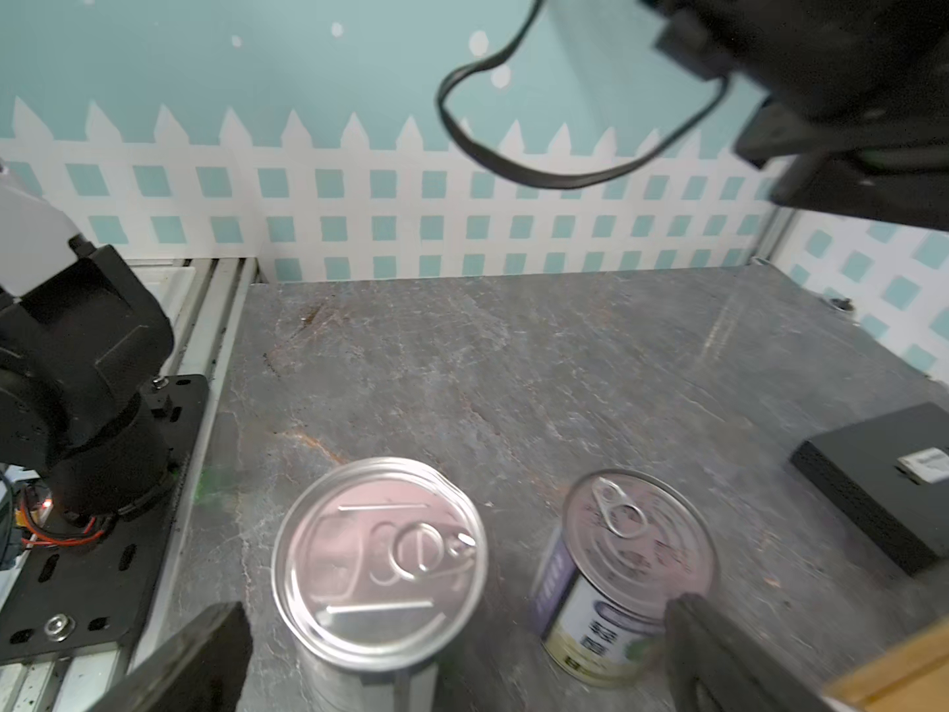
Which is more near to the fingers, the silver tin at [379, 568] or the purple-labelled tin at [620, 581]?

the silver tin

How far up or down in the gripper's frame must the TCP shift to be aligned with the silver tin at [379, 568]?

38 mm down

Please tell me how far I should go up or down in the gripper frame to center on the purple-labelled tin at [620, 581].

76 mm down

